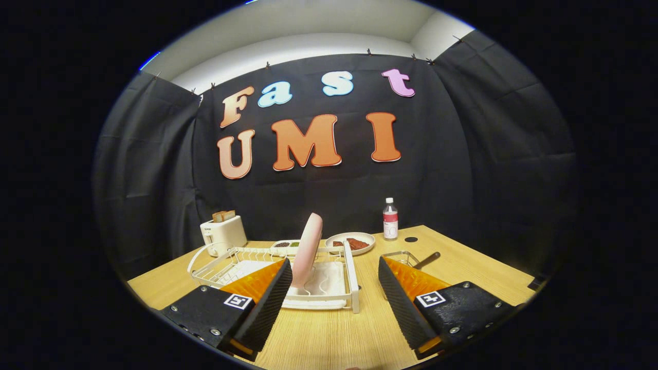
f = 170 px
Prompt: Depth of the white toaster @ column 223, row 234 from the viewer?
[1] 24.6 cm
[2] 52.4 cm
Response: 2

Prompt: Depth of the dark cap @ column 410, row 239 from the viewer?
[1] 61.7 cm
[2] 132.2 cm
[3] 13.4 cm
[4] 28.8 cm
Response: 1

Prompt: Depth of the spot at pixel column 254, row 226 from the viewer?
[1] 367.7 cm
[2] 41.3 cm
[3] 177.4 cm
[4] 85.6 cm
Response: 4

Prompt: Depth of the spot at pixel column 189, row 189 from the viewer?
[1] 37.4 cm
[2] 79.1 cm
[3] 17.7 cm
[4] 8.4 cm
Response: 2

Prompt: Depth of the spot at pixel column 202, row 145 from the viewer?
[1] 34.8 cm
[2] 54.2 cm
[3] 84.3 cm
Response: 3

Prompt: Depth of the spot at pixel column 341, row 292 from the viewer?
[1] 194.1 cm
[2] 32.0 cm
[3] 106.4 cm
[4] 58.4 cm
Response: 2

